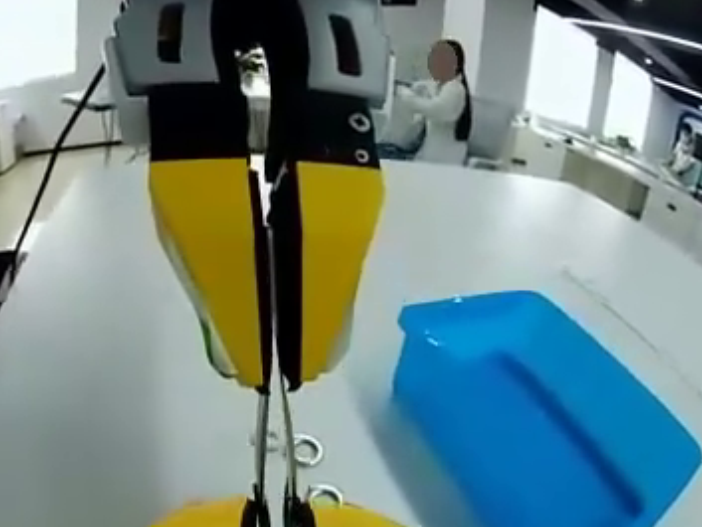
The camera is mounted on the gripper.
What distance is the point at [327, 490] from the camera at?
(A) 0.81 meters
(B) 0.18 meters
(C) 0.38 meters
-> B
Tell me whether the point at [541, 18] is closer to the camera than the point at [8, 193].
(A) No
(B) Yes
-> A
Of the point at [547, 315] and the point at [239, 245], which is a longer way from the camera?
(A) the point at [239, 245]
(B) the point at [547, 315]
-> B
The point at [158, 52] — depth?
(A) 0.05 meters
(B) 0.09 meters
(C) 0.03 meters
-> B
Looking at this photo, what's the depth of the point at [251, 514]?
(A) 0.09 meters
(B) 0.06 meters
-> A
